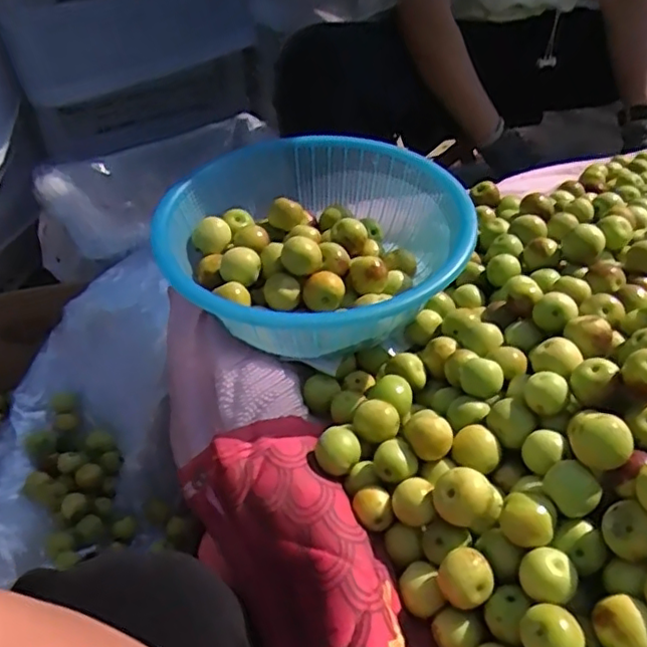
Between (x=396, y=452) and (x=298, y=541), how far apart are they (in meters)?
0.09

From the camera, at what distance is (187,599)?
0.35 metres

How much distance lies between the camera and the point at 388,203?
65.2 centimetres

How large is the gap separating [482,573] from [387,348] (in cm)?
22.3

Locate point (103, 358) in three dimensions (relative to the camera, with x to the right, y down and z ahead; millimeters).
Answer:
(-312, 49, 900)

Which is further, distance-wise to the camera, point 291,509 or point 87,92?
point 87,92

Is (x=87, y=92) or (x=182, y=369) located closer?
(x=182, y=369)

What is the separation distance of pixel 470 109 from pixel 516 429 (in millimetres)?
642

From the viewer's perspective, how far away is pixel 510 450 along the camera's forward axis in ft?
1.48

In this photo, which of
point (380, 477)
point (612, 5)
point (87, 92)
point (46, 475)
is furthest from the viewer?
point (87, 92)

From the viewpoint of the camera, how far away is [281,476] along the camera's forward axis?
1.458 feet

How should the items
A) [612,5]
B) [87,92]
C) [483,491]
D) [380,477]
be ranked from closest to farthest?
1. [483,491]
2. [380,477]
3. [612,5]
4. [87,92]

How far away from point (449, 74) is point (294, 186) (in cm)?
38.9

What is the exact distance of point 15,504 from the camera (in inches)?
32.06

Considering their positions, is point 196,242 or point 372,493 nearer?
point 372,493

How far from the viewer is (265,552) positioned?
1.408 ft

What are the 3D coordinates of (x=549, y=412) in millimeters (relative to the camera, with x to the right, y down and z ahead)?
(154, 61, 433)

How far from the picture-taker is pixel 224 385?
0.53m

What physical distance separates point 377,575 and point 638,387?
8.15 inches

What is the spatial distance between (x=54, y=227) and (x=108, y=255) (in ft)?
0.53

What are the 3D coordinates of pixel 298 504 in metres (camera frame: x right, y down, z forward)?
(-0.017, 0.123, 0.428)

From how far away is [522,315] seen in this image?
52.3 cm

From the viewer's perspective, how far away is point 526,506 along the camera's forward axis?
0.39m
